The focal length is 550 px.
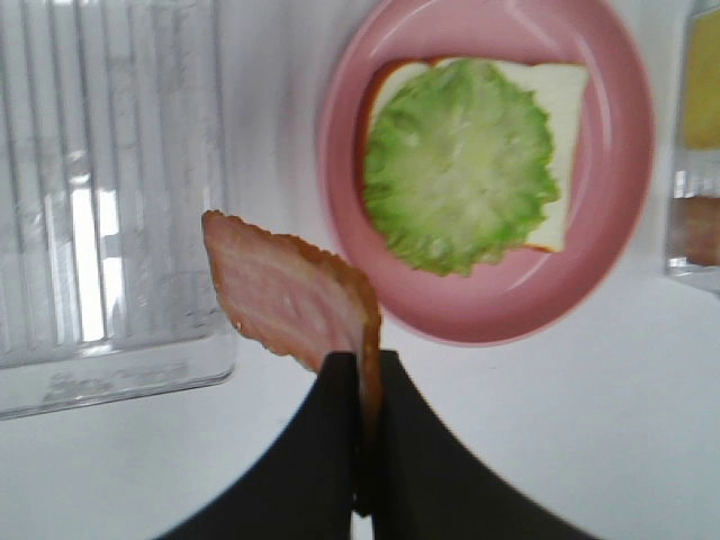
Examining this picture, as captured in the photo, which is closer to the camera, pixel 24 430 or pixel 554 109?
pixel 24 430

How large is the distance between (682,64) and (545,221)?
0.508 ft

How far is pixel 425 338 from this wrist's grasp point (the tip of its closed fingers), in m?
0.190

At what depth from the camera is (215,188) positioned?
28.9 centimetres

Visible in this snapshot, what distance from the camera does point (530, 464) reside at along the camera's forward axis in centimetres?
38.0

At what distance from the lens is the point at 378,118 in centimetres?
28.6

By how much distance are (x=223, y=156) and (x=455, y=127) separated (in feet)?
0.403

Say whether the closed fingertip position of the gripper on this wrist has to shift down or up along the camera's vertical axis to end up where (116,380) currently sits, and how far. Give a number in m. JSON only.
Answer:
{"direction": "down", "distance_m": 0.030}

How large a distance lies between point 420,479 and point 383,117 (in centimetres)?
23.4

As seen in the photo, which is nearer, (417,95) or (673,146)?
(417,95)

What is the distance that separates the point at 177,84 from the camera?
10.90 inches

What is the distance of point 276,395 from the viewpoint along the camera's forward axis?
1.038ft

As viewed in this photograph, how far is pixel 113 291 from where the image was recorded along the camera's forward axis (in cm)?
28.1

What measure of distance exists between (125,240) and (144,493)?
0.448 feet

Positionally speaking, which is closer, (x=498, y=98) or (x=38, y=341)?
(x=38, y=341)

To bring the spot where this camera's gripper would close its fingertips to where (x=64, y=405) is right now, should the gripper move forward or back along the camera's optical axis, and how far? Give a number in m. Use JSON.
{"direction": "forward", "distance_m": 0.115}

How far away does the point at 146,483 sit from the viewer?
30.0 centimetres

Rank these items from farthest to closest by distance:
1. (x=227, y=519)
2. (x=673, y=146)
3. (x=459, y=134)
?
(x=673, y=146), (x=459, y=134), (x=227, y=519)

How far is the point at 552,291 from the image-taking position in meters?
0.346

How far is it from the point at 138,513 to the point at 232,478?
50 mm

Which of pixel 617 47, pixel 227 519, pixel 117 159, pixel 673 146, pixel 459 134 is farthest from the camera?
pixel 673 146

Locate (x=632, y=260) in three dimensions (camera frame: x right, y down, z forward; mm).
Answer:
(189, 10, 385)

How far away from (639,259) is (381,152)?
216 millimetres

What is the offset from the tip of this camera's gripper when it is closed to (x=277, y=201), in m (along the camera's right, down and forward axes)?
(-0.044, -0.055, 0.180)

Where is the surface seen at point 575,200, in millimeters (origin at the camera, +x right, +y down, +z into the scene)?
(137, -28, 353)

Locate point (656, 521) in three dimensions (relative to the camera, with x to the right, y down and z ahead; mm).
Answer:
(228, 211, 427)

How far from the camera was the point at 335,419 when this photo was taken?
88mm
